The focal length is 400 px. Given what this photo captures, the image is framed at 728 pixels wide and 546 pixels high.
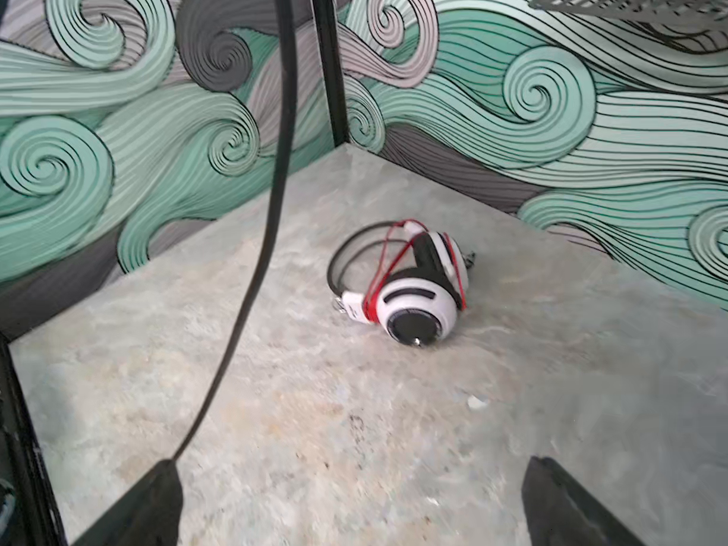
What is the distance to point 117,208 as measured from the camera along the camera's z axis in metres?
0.68

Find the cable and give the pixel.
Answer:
(271, 242)

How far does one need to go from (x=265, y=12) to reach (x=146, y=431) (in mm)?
668

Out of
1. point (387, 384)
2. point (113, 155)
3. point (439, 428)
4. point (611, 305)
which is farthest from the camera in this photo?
point (113, 155)

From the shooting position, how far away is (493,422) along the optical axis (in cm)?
45.9

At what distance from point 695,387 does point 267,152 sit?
2.543 feet

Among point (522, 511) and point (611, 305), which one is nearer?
point (522, 511)

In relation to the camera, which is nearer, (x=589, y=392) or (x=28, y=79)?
(x=589, y=392)

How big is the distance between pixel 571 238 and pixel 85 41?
2.562 ft

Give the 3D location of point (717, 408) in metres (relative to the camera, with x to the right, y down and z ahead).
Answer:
(0.375, 0.134, 0.447)

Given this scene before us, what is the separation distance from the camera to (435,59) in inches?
26.24

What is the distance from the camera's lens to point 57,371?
22.11 inches

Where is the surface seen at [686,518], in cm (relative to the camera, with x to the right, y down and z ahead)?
(29.2, 20.8, 38.4)

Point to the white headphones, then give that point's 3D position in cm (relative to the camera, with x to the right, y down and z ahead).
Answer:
[413,296], at (5.8, 2.4, 47.1)

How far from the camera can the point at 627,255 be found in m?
0.60

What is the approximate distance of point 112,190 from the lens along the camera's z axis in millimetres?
661

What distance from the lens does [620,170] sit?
553 mm

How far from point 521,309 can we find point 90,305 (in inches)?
26.12

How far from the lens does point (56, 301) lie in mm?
678
